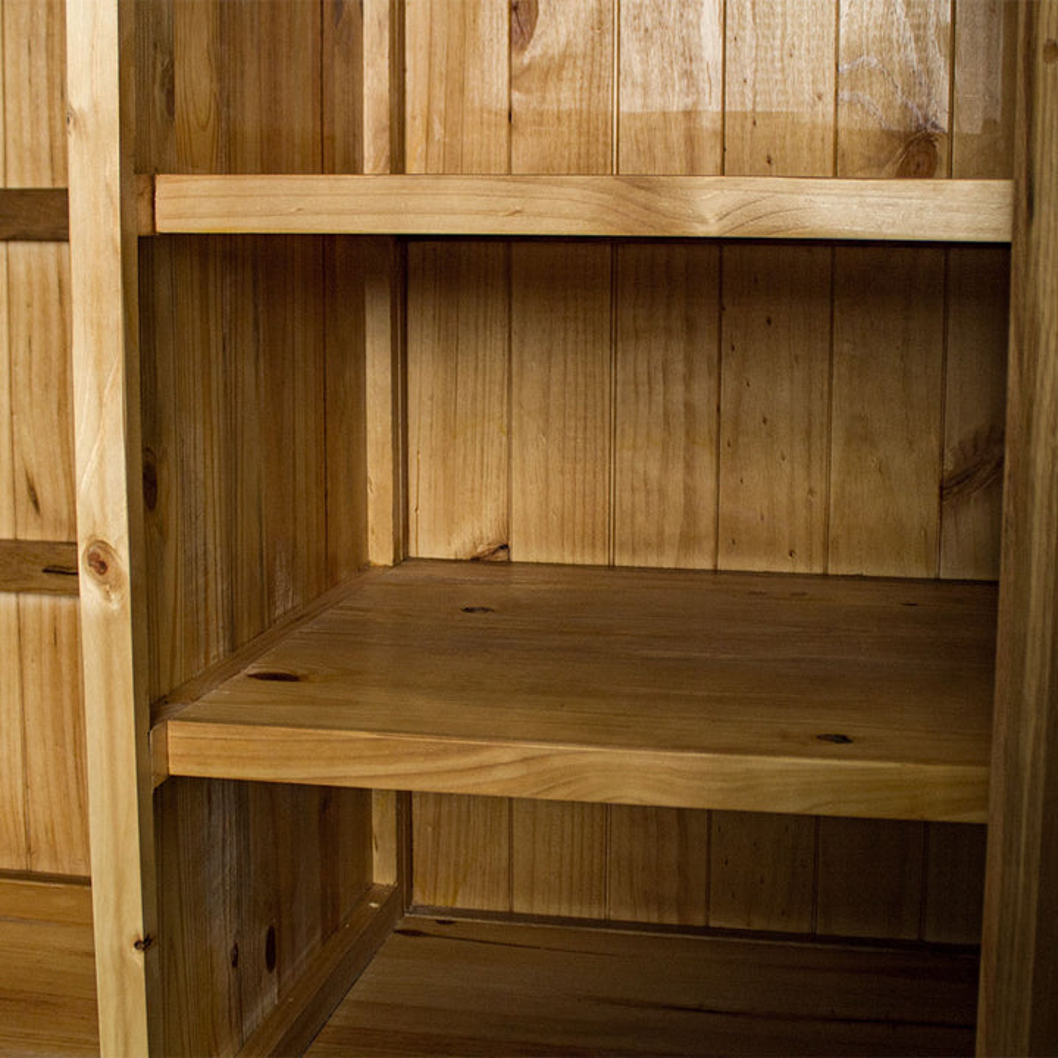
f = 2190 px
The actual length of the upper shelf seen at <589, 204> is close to 0.50 m.
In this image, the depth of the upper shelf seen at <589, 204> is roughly 1.28 m.
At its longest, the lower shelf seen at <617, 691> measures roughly 0.52 m.
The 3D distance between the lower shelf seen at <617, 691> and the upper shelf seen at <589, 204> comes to 0.32 m.
